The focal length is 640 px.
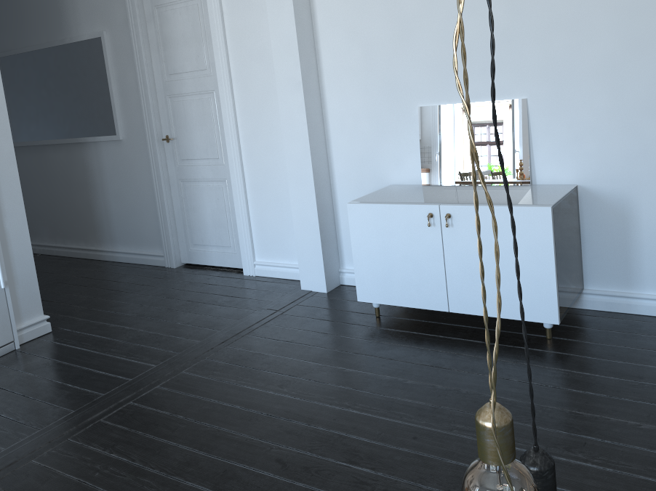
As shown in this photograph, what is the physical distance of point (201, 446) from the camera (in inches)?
112

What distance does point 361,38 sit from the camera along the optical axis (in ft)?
13.4

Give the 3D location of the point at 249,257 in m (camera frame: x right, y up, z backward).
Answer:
(-0.62, -0.09, -5.13)

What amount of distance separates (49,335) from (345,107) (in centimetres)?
250

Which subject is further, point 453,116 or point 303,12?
point 303,12

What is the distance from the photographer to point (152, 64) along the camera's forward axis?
529cm

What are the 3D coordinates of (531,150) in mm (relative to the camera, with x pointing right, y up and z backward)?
(1183, 550, -3668)

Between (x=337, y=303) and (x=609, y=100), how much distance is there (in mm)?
2098

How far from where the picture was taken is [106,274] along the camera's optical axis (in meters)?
5.74

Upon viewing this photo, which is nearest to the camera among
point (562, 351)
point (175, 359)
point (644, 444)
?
point (644, 444)

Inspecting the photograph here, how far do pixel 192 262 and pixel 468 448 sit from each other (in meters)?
3.56

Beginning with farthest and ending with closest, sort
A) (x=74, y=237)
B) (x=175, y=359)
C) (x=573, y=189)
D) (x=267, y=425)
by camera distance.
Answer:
1. (x=74, y=237)
2. (x=573, y=189)
3. (x=175, y=359)
4. (x=267, y=425)

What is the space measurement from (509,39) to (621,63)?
0.62 m

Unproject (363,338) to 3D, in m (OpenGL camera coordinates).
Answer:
(0.20, -0.52, -3.73)

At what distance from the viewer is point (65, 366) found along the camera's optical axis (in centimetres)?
386

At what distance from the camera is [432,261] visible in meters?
3.60

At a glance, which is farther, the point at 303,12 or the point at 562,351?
the point at 303,12

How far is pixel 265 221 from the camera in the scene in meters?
4.98

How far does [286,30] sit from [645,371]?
289 cm

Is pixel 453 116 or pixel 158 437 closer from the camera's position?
pixel 158 437

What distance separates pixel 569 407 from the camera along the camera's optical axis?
2.78 metres

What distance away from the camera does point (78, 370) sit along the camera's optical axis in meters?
3.79

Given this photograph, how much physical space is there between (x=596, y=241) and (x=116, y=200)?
4.18m
